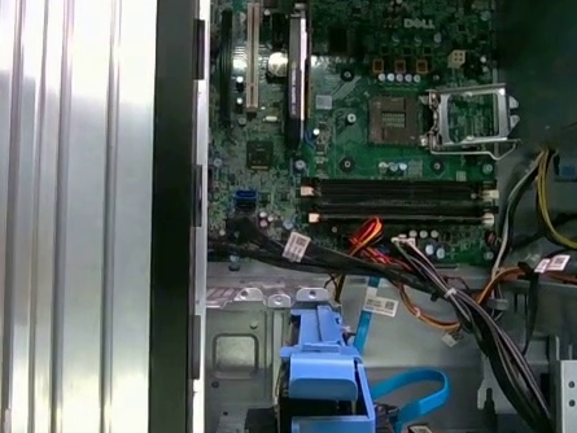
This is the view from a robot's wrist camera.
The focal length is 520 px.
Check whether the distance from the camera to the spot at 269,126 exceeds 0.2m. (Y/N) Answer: Y
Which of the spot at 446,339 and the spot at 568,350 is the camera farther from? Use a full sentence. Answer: Seen from the camera, of the spot at 446,339 and the spot at 568,350 the further one is the spot at 446,339.
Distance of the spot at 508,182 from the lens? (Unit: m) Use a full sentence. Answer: The camera sees the spot at 508,182 at a depth of 0.438m.
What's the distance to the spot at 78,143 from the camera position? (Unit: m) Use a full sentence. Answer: The spot at 78,143 lies at roughly 0.426m from the camera.
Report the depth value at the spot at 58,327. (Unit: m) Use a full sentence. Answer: The spot at 58,327 is at a depth of 0.416m.
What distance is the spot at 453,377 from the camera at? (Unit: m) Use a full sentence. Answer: Relative to the camera, the spot at 453,377 sits at a depth of 0.432m.
